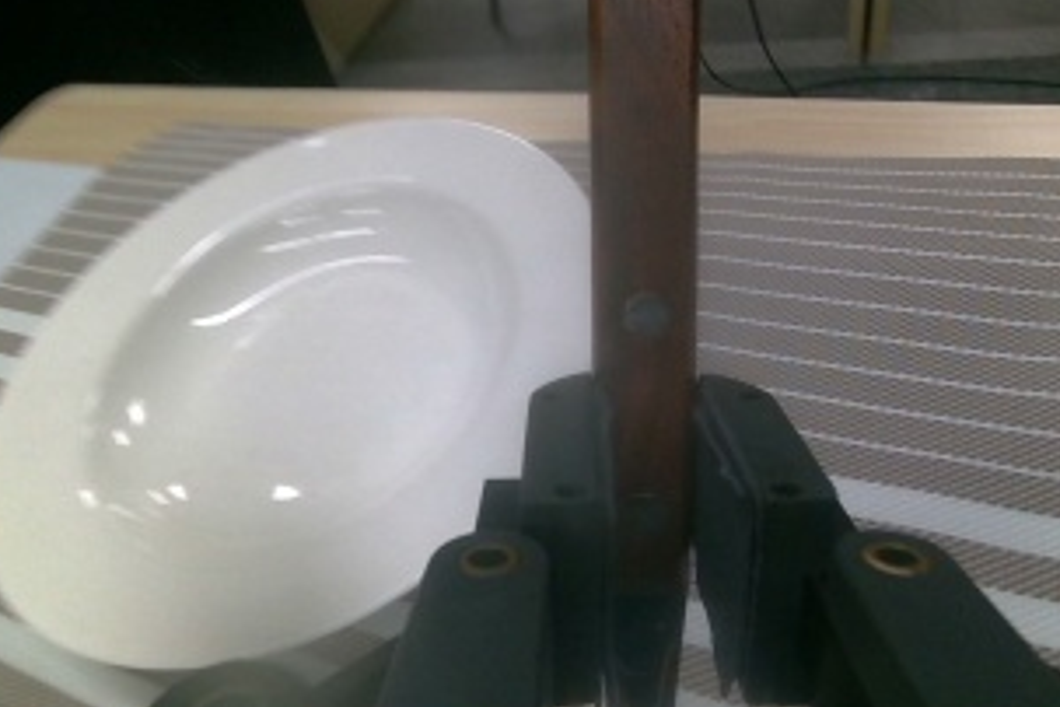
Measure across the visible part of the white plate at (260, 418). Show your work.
Physical size ≈ 20.4 cm
Edges: (47, 632), (532, 147)
Apparent size = √((532 - 47)² + (632 - 147)²) = 686 px
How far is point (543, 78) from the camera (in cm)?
160.9
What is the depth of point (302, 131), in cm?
39.6
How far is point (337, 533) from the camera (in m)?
0.214
